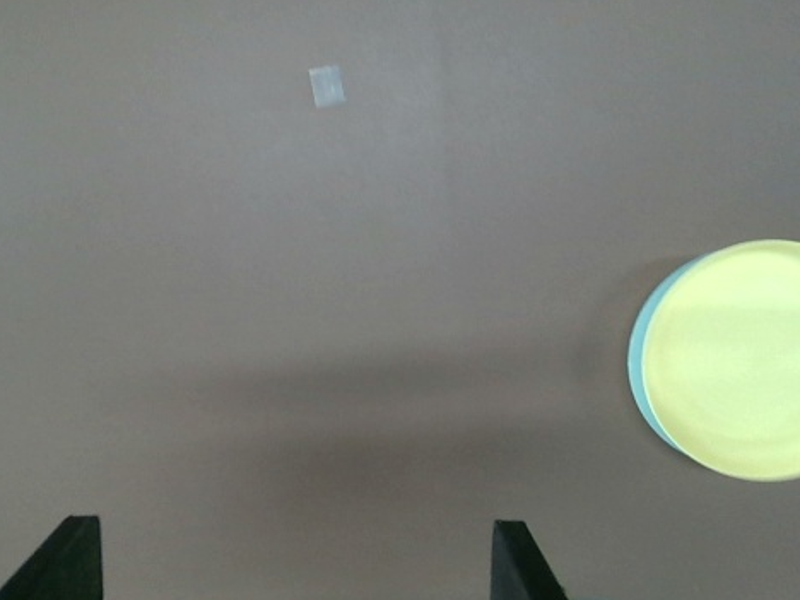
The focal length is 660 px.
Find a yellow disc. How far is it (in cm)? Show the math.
Position in the image: (763, 346)
Endpoints: (762, 241), (762, 479)
Apparent span = 479 - 241 = 238 px
Physical span: about 19.3 cm
Depth = focal length * physical span / apparent span = 660 * 19.3 / 238 = 53.5 cm
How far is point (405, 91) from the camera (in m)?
0.526
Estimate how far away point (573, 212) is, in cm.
53.0
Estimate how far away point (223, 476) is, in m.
0.578
